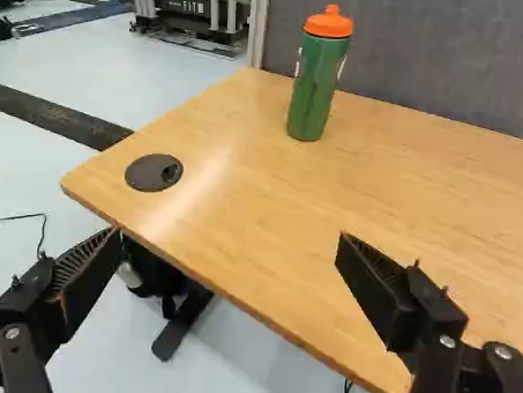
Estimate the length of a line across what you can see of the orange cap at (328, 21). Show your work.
Real span ≈ 6.6 cm
Edge pixels: (306, 21), (351, 21)
Span in pixels = 351 − 306 = 45 px
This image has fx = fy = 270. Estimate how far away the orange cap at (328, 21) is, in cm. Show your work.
Distance = focal length × real span / span in pixels = 270 × 6.6 / 45 = 39.6 cm
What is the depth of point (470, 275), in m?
0.321
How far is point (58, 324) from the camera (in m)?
0.116
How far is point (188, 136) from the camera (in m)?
0.526
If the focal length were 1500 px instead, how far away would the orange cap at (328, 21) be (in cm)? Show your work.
Distance = focal length × real span / span in pixels = 1500 × 6.6 / 45 = 220.0 cm
